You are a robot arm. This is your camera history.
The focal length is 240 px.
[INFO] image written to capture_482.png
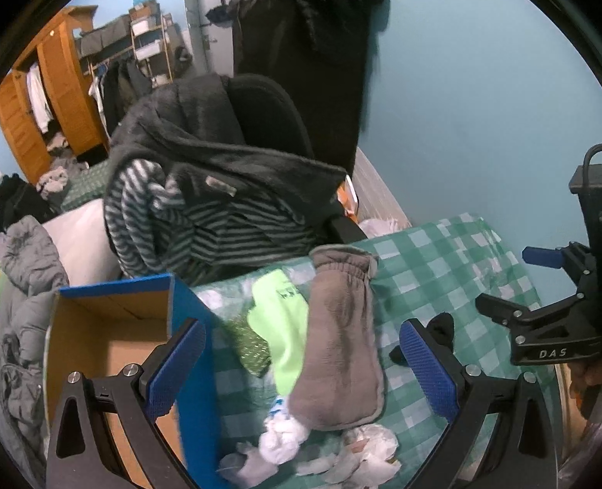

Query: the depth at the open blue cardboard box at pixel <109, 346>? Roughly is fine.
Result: About 254 millimetres
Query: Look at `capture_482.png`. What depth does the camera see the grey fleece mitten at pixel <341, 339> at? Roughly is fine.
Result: About 221 millimetres
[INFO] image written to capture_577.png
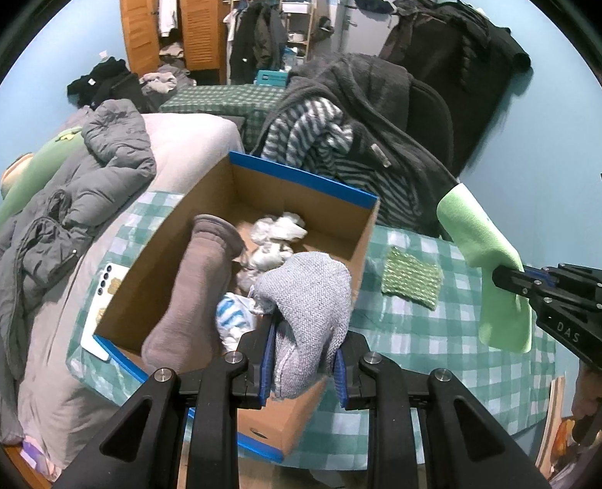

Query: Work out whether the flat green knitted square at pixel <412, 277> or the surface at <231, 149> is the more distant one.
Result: The surface at <231, 149>
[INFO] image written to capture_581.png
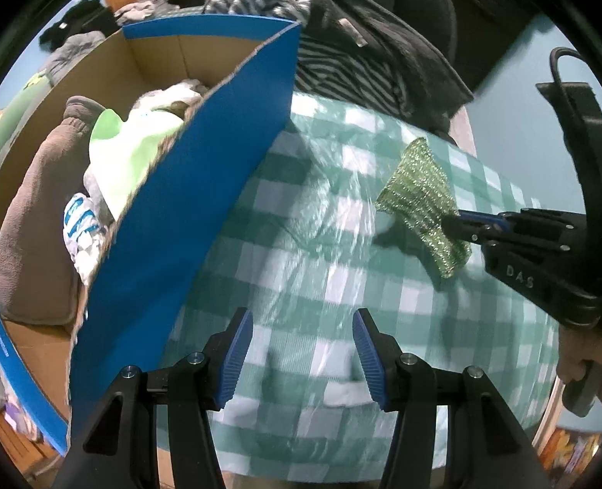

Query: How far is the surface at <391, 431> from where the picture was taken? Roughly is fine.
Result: About 151 millimetres
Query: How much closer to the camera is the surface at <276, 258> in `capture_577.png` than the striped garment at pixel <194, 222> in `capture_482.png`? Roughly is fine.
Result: 177 millimetres
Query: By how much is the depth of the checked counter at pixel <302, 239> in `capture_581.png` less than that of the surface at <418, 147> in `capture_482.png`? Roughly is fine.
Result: 421 millimetres
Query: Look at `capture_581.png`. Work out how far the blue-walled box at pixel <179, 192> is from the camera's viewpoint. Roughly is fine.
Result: About 96 millimetres
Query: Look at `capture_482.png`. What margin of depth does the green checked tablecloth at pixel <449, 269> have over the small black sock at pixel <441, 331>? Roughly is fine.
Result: About 88 millimetres
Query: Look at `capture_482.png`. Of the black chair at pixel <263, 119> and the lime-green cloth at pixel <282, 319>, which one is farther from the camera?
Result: The black chair
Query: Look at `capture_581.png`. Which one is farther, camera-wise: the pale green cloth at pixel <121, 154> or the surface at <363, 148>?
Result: The surface at <363, 148>
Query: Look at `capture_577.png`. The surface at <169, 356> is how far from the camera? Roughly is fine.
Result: About 183 millimetres
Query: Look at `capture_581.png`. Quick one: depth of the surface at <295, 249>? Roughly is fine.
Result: About 184 millimetres
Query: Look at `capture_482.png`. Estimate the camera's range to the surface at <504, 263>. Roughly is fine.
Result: About 322 millimetres
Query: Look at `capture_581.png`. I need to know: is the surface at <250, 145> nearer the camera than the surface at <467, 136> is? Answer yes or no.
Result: Yes
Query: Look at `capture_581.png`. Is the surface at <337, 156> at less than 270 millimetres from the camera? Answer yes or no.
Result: Yes
